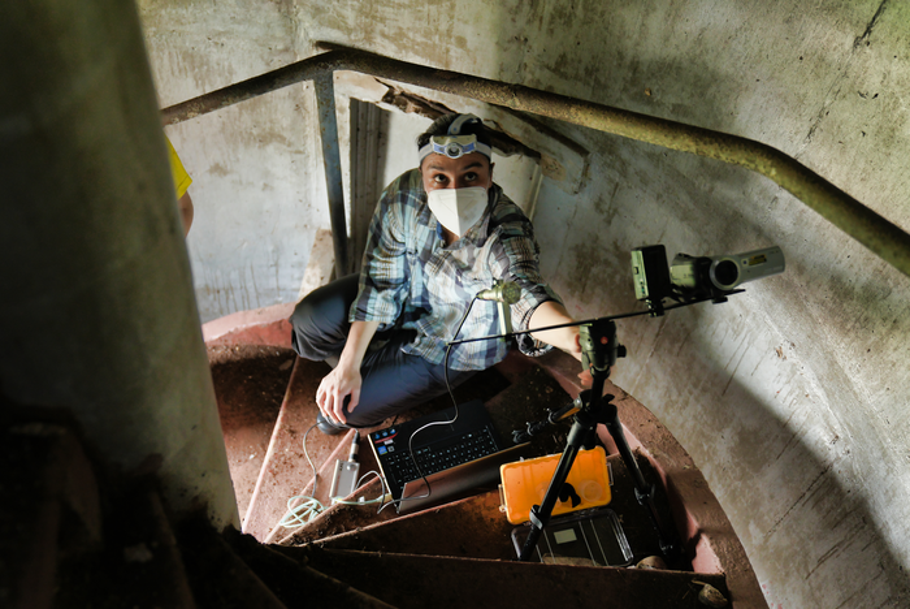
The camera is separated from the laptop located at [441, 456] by 152.9 centimeters.
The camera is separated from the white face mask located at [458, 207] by 142.2 centimeters.
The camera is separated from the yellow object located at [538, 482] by 135.3 centimeters.
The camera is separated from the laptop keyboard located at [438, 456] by 152.9 centimeters.
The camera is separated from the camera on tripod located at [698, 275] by 96.6 centimeters.
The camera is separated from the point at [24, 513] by 57.4 centimeters.
